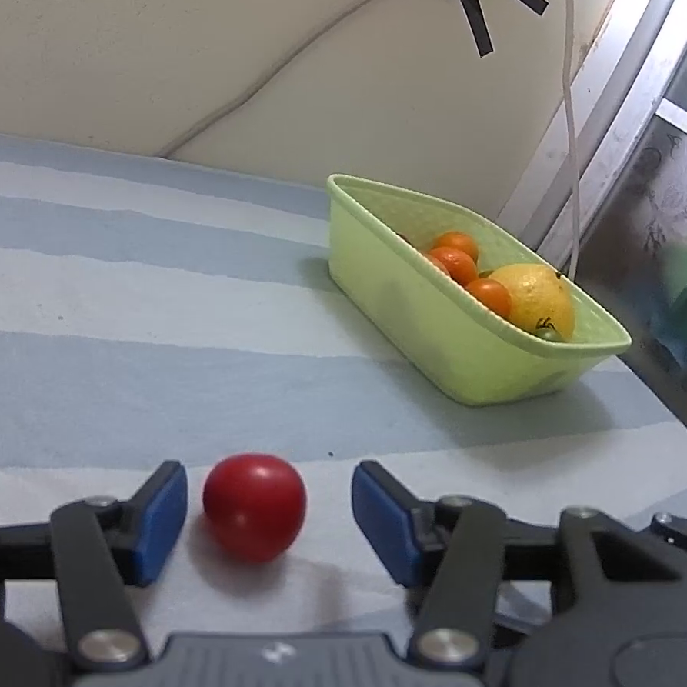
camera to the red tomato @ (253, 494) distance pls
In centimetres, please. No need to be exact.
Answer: Close to 14cm.
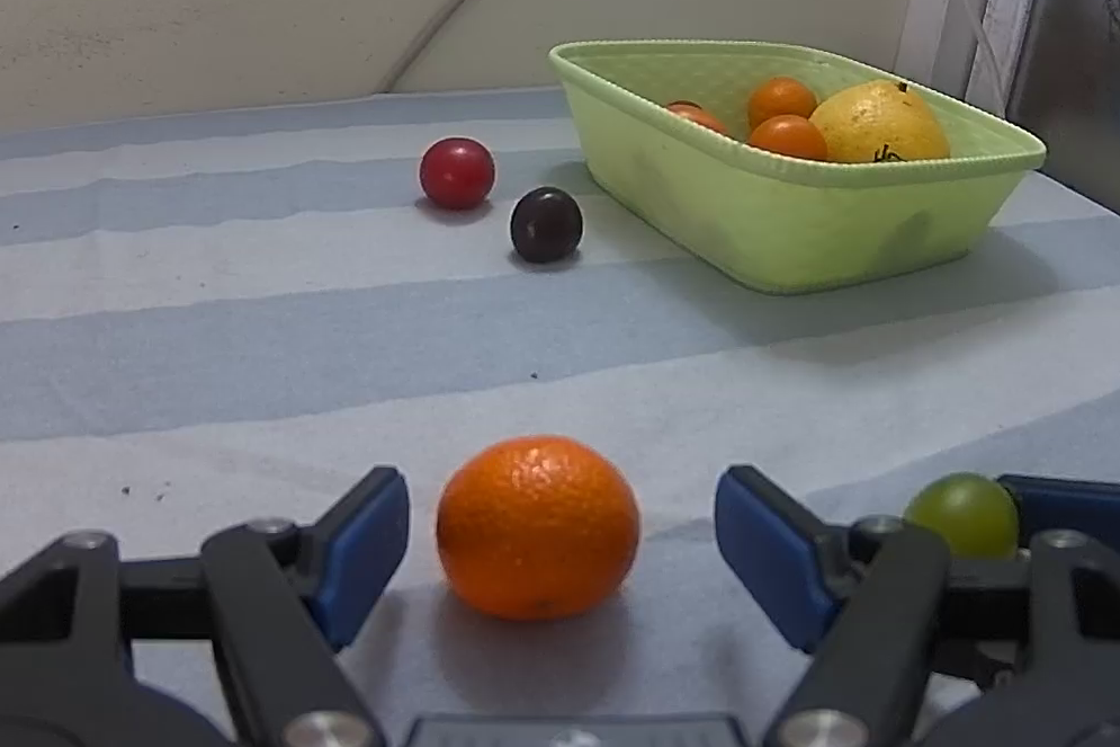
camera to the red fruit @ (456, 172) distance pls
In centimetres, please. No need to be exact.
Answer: Close to 31cm.
